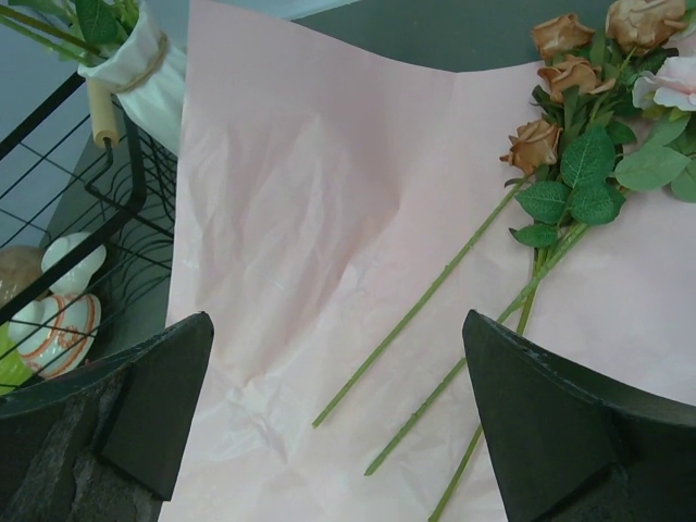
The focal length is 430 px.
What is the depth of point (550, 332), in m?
0.330
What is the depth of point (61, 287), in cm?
56.1
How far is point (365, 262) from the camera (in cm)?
42.1
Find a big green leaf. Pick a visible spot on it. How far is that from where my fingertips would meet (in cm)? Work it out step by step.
Where the fingertips would meet: pixel (337, 322), depth ≈ 14.9 cm
Big green leaf: pixel (650, 168), depth ≈ 29.8 cm
Forward = object depth − fingertip depth = 29.8 − 14.9 = 14.9 cm
Right of the fingertips ≈ 21.8 cm
Down from the fingertips ≈ -8.8 cm
Total distance = √(forward² + right² + down²) = √(14.9² + 21.8² + (-8.8)²) = 27.8 cm
